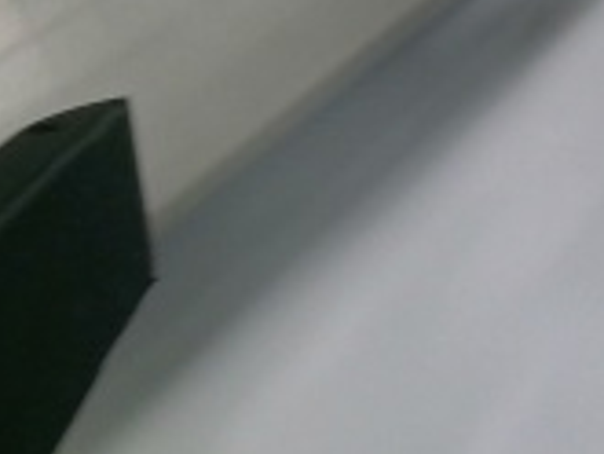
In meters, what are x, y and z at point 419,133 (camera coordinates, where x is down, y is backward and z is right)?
(-0.034, -0.286, 0.043)

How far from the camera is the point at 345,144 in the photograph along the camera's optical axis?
286 mm

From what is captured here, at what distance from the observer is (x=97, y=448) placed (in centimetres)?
22.9

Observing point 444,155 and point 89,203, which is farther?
point 444,155

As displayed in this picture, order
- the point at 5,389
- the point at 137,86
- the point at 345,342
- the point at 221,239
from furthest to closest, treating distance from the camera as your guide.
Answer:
1. the point at 137,86
2. the point at 221,239
3. the point at 345,342
4. the point at 5,389

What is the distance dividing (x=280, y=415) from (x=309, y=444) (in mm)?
12

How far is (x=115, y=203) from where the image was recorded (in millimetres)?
96

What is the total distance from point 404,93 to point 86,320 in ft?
0.740

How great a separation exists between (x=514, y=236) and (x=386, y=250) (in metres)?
0.042

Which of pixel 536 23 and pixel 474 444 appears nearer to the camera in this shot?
pixel 474 444

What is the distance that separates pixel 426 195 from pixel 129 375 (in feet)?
0.357

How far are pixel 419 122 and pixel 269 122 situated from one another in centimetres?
5.6

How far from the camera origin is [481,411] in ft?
0.730

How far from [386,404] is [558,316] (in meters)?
0.059

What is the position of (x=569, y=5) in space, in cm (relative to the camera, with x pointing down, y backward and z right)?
(-9.5, -32.2, 11.4)

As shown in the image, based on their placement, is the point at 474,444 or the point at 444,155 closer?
the point at 474,444

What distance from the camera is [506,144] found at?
0.279 m

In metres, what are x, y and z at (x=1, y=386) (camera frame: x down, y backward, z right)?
(0.014, -0.077, -0.026)

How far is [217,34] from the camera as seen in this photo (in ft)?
0.996

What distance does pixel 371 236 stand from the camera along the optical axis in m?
0.262

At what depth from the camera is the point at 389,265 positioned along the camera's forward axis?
25.4 cm

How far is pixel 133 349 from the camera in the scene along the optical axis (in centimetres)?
24.6

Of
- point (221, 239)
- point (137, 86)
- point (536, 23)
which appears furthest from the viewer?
point (536, 23)
